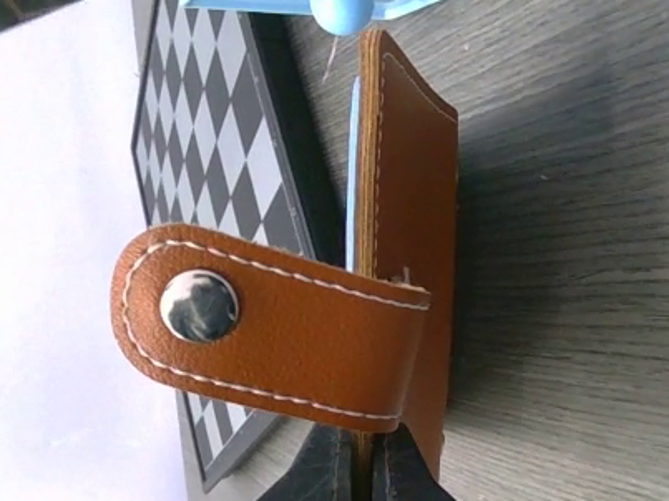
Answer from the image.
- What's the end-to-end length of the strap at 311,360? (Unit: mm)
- 42 mm
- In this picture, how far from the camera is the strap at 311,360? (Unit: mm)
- 100 mm
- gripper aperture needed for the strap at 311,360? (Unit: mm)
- 22 mm
